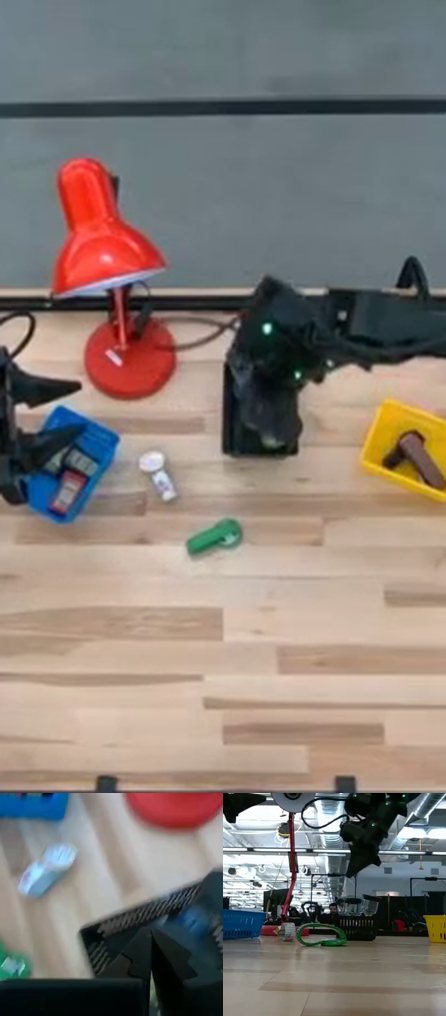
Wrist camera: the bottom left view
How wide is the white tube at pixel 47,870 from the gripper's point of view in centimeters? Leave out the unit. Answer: 3.8
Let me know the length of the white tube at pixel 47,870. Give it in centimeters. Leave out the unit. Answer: 8.6
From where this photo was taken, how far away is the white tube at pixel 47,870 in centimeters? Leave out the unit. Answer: 25.5
